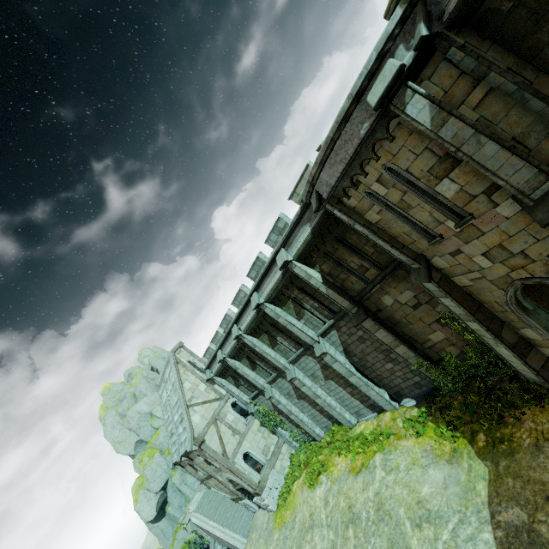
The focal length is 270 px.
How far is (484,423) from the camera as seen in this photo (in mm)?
9938

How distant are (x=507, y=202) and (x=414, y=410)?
449 inches

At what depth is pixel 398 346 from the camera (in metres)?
12.7

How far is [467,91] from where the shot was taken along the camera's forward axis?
5785 mm

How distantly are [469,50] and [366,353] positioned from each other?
12.5m

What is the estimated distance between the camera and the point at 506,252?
7113 millimetres

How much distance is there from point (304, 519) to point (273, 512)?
4.95 meters

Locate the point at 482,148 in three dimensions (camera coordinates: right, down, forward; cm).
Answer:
(446, -270, 589)

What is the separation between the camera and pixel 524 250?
269 inches

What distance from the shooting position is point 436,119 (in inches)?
235

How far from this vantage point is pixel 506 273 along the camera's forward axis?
24.5 ft

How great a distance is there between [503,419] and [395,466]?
5.08m

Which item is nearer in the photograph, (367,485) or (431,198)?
(431,198)

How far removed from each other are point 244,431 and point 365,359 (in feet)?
42.6

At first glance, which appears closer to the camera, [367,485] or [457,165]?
[457,165]

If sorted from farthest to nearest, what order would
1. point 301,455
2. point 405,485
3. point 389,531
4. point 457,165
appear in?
point 301,455 > point 405,485 > point 389,531 > point 457,165

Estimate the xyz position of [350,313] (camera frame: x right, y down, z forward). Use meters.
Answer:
(3.67, 1.89, 13.28)

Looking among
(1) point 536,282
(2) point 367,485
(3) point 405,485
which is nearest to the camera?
(1) point 536,282

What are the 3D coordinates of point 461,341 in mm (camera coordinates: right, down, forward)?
(7901, 2852, 11625)

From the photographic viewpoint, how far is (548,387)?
28.8 feet

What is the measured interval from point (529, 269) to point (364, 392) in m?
10.6

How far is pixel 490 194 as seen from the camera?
21.5 ft

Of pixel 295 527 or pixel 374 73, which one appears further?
pixel 295 527
